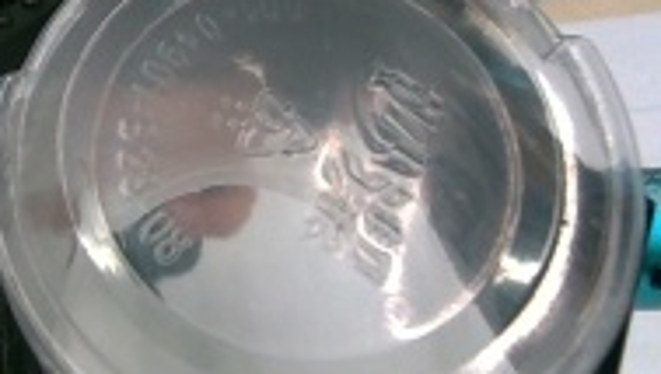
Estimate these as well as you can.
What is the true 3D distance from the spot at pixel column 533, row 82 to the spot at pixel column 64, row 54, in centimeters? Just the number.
5.5
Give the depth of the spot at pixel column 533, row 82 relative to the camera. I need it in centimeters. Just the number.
9.4
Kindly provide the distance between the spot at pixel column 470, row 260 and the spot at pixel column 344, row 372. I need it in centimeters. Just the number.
1.8
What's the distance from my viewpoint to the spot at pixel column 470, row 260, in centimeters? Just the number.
8.8
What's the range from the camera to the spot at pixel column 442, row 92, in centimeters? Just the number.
9.3
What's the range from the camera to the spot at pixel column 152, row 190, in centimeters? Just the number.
8.3
